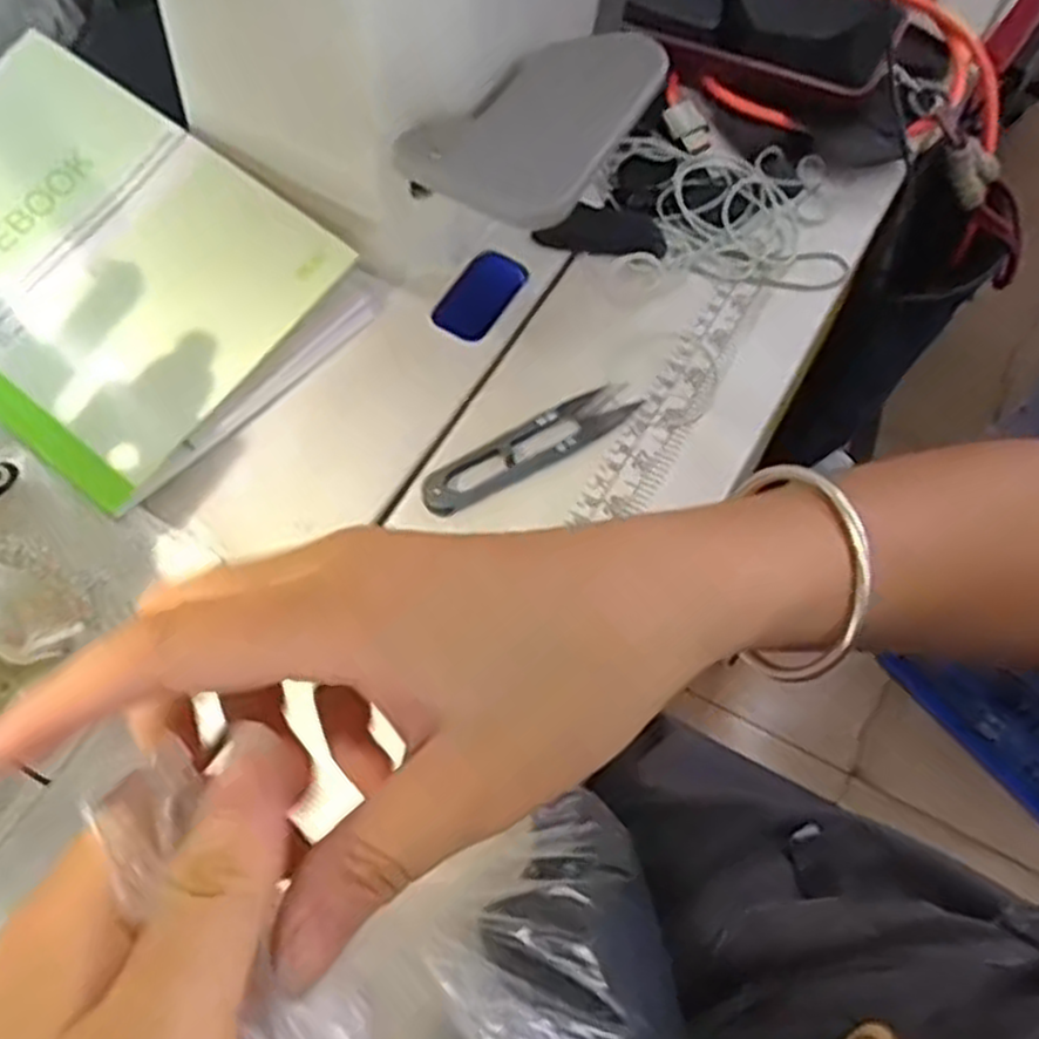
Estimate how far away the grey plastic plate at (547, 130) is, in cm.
36.2
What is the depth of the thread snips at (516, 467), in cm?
39.2
